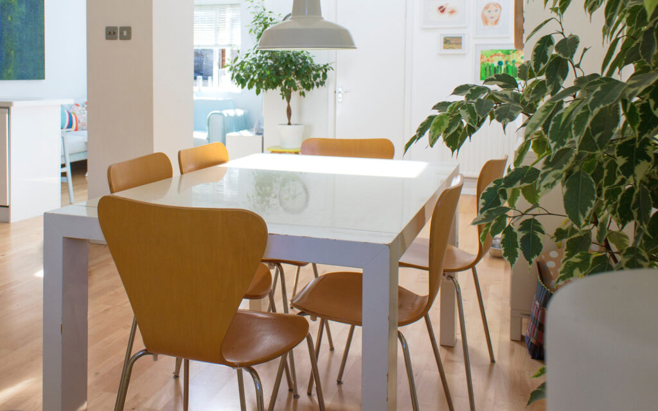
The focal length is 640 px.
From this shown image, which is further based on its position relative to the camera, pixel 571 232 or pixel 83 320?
pixel 83 320

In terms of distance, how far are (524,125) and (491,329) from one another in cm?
214

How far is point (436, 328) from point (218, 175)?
127 centimetres

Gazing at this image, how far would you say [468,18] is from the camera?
6.44 meters

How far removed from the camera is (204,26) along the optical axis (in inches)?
363

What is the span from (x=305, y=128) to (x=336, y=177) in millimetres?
4470

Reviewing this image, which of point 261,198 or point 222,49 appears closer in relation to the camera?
point 261,198

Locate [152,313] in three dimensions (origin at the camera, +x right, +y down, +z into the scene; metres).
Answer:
(-0.42, 0.25, 1.51)

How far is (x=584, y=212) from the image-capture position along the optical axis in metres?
0.85

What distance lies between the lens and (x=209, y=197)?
2.03 meters

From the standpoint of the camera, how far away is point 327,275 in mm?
2236

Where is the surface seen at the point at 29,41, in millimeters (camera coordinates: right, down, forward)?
(-3420, -1873, 7305)

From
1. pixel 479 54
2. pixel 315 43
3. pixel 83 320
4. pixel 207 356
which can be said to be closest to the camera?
pixel 207 356

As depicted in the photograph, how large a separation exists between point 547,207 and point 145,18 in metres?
2.85

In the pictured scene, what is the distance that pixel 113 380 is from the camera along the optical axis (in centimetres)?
234

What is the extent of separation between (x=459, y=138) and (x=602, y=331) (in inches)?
23.1

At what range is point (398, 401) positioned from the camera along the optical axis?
7.34ft

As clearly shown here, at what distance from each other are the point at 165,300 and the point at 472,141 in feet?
17.4

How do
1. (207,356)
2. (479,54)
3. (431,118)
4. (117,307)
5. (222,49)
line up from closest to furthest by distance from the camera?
(431,118), (207,356), (117,307), (479,54), (222,49)

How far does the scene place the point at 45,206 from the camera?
5203 millimetres

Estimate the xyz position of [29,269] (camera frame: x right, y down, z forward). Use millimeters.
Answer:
(-1728, 369, 3699)

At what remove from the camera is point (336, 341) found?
277cm

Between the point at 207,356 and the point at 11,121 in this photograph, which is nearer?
the point at 207,356
